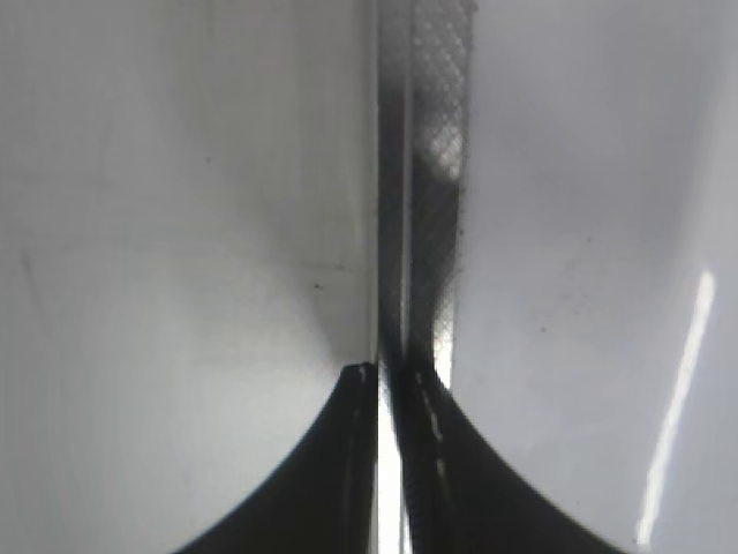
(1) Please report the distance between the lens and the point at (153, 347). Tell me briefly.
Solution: The distance between the lens and the point at (153, 347) is 12.1 cm.
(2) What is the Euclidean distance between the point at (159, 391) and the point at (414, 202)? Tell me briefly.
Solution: The distance from the point at (159, 391) to the point at (414, 202) is 6.9 cm.
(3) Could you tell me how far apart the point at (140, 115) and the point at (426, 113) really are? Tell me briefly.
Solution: The straight-line distance between the point at (140, 115) and the point at (426, 113) is 5.2 cm.
